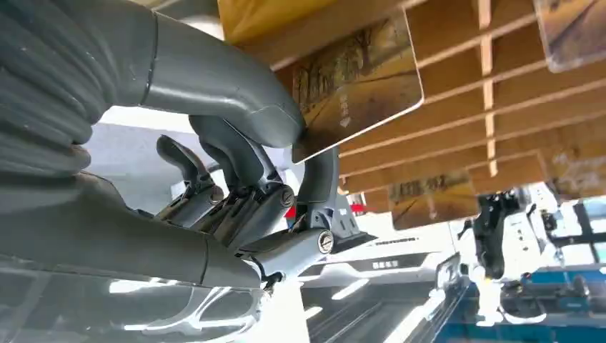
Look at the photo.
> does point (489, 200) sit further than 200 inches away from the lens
no
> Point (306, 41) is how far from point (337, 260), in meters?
roughly 9.163 meters
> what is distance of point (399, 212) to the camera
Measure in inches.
roughly 8.3 inches
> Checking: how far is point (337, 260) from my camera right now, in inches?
roughly 349.8 inches
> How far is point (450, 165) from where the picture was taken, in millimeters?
roughly 205 millimeters
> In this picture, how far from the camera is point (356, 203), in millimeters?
roughly 2037 millimeters
